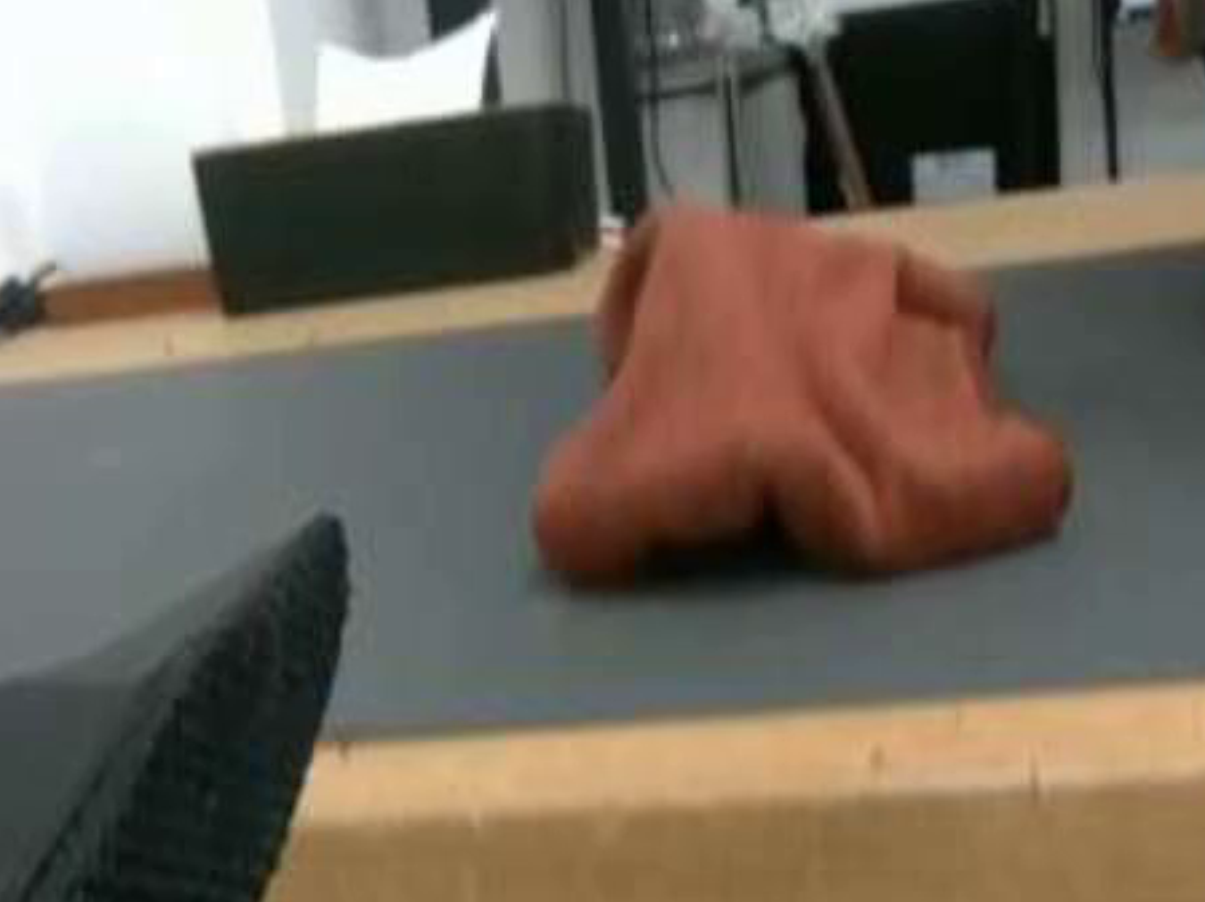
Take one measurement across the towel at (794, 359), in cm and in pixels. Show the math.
Physical span ≈ 8.6 cm
Endpoints: (787, 217), (805, 554)
Span in pixels = √((805 - 787)² + (554 - 217)²) = 337 px
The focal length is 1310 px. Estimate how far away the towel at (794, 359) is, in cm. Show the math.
Distance from the camera = focal length × physical span / span in pixels = 1310 × 8.6 / 337 = 33.4 cm
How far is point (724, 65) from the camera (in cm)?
209.3
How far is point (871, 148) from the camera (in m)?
2.976
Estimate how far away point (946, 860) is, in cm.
23.1
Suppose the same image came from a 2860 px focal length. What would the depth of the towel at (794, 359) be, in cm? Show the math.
Distance from the camera = focal length × physical span / span in pixels = 2860 × 8.6 / 337 = 73.0 cm
